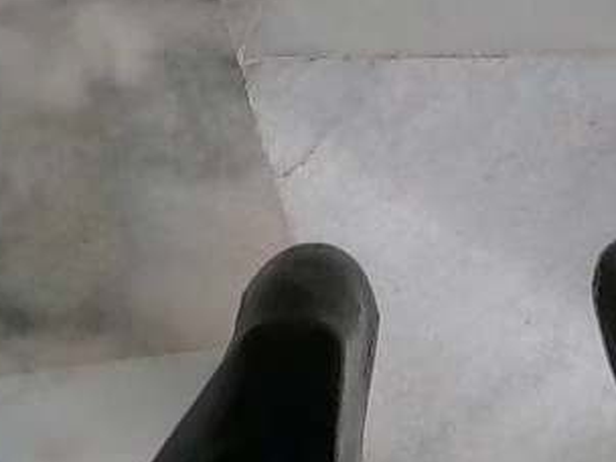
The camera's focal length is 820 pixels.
sensor-to-marble floor at (483, 142) distance (millimetres):
654
distance from camera to pixel (248, 142) (millimetres):
660
spatial distance the marble floor at (483, 142) to pixel (414, 27) (millimetres):
108
pixel (21, 292) distance from viewpoint (millimetres):
665
viewer distance to pixel (582, 98) (millimetres):
653
